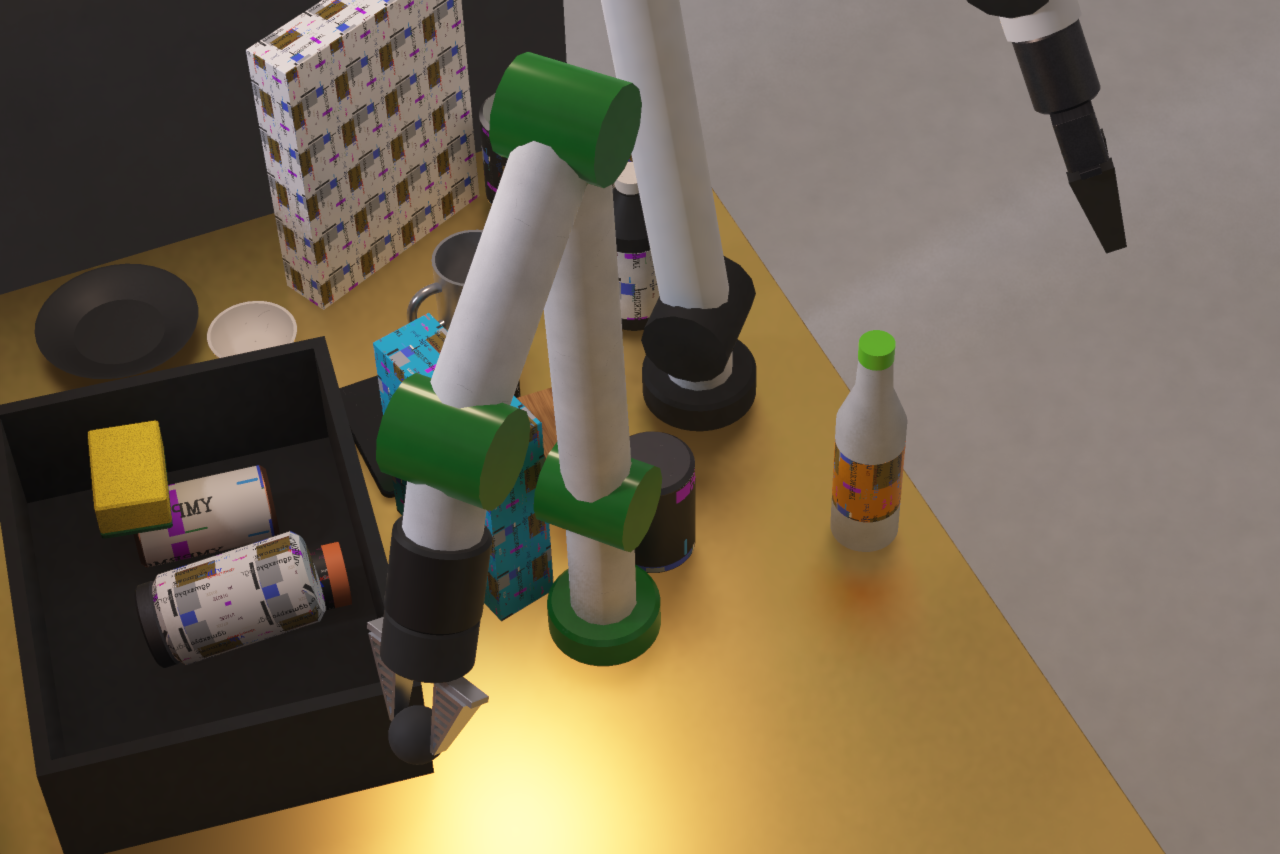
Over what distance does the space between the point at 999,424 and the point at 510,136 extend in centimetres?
182.4

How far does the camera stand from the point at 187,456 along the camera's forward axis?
88.44 inches

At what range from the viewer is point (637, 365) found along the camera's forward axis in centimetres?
233.7

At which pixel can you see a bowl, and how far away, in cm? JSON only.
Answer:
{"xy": [250, 328], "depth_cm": 236.9}

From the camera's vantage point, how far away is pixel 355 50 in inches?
88.05

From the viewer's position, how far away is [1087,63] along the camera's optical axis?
194.1cm

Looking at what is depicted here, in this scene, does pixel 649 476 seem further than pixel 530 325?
Yes

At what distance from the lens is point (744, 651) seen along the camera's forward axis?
6.913ft

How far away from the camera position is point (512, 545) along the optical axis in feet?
6.807

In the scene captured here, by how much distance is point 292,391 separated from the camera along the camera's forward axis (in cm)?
222.4

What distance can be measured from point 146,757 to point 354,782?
0.594 ft

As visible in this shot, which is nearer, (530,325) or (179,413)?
(530,325)

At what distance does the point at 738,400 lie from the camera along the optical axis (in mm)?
2262

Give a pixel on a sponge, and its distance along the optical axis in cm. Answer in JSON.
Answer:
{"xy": [129, 479], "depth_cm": 210.8}

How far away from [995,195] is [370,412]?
164.6 centimetres

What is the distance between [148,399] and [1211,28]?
230.8cm

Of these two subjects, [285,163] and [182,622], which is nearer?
[182,622]

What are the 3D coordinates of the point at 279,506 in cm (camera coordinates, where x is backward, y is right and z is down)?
(-222.4, -32.2, 7.1)

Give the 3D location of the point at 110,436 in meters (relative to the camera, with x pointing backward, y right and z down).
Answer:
(-2.141, -0.456, 0.008)
